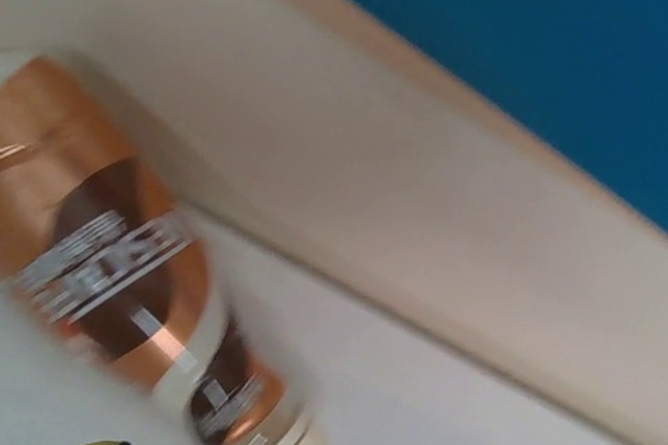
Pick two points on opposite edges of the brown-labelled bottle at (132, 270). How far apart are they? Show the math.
Actual span ≈ 5.0 cm
Endpoints: (58, 335), (187, 224)
Span in the image = √((187 − 58)² + (335 − 224)²) = 170 px
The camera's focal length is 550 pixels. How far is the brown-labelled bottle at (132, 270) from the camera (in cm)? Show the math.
Depth = focal length × actual span / span in the image = 550 × 5.0 / 170 = 16.2 cm
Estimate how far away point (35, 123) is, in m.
0.154
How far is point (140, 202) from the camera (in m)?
0.168
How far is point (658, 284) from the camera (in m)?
0.204
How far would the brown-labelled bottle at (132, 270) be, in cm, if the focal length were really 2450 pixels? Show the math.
Depth = focal length × actual span / span in the image = 2450 × 5.0 / 170 = 72.1 cm
